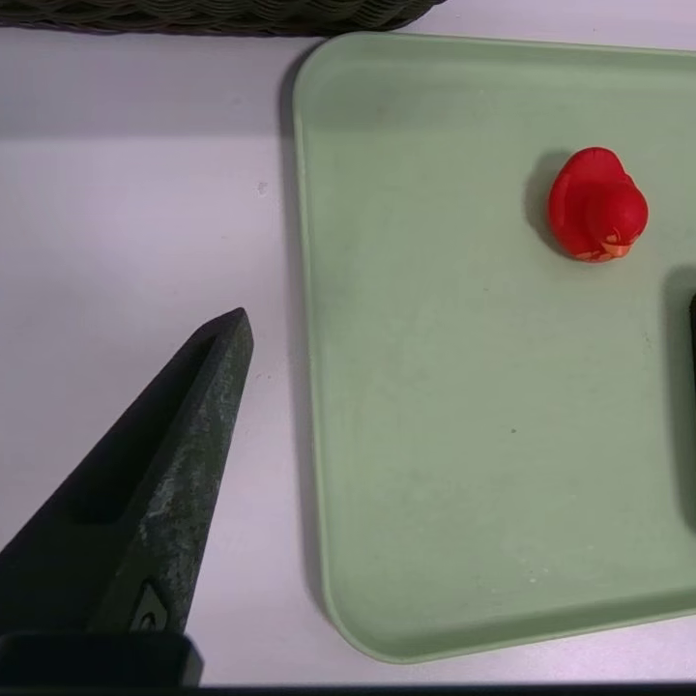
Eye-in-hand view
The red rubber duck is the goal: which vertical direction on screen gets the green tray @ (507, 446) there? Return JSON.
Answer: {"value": "up"}
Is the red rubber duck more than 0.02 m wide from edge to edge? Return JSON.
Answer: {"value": true}
